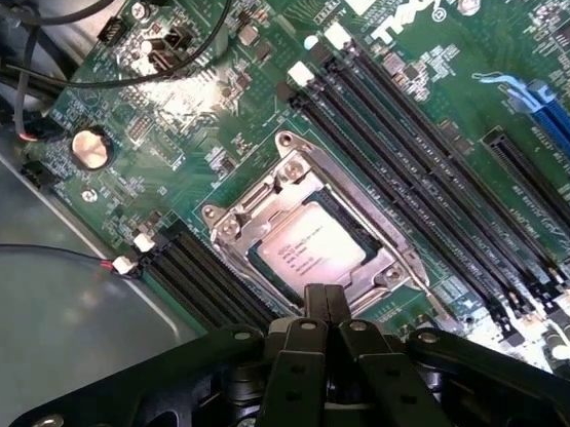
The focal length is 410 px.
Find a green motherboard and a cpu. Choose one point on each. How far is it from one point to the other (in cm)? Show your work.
Green motherboard: at (427, 91), depth ≈ 17.2 cm
Cpu: at (310, 249), depth ≈ 19.7 cm
Gap in the image plane ≈ 8.6 cm
Depth gap = 19.7 − 17.2 = 2.5 cm
Straight-line distance = √(gap in the image plane² + depth gap²) = √(8.6² + 2.5²) = 9.0 cm
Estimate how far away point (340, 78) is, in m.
0.172
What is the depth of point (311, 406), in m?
0.073
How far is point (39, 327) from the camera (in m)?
0.177
